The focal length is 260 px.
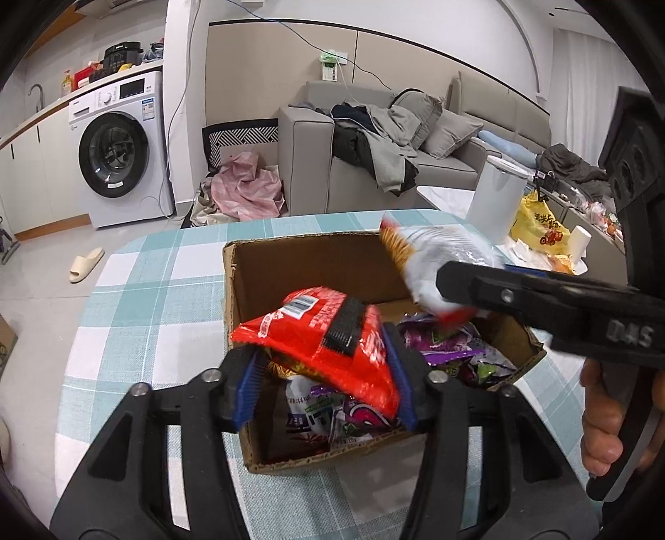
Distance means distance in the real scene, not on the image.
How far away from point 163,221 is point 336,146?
145.5 cm

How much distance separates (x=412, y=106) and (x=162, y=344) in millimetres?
2422

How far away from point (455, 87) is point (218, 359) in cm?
326.4

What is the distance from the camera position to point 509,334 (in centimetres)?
20.8

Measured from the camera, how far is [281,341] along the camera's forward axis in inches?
3.58

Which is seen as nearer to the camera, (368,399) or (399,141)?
(368,399)

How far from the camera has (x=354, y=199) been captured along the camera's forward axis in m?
1.640

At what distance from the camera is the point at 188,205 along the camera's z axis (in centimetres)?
178.3

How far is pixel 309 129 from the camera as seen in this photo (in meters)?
1.248

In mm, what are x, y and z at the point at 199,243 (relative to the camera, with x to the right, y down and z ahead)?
(-250, -35, 470)

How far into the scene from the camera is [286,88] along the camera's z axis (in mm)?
1994

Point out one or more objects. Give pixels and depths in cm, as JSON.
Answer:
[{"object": "yellow bag", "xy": [540, 233], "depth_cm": 79.6}, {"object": "white bin", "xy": [495, 200], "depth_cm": 74.1}, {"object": "sofa", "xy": [346, 185], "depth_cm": 156.4}, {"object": "table", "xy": [137, 299], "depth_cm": 33.2}, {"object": "red snack bag", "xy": [328, 337], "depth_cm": 9.3}, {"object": "open cardboard box", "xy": [266, 274], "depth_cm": 25.4}]

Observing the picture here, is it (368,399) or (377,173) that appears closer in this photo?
(368,399)

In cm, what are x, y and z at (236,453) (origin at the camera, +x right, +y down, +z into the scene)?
(-8.8, 19.3, 19.2)

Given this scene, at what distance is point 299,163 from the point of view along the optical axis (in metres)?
1.381

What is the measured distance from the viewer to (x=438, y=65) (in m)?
2.023

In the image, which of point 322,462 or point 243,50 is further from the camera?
point 243,50

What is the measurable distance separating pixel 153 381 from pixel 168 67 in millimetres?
1772
